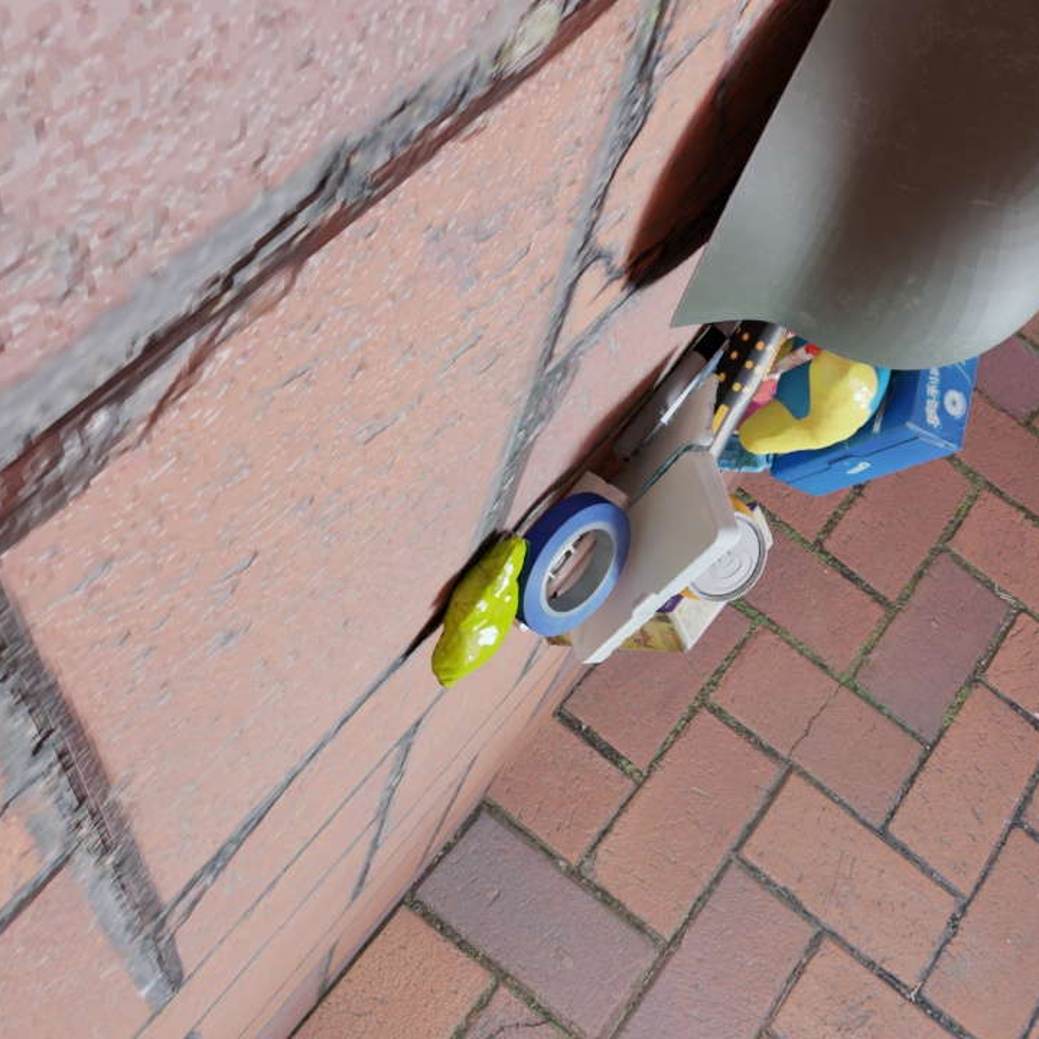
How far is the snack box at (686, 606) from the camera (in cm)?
106.0
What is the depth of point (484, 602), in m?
0.753
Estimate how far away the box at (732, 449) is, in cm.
113.5
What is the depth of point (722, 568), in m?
0.934
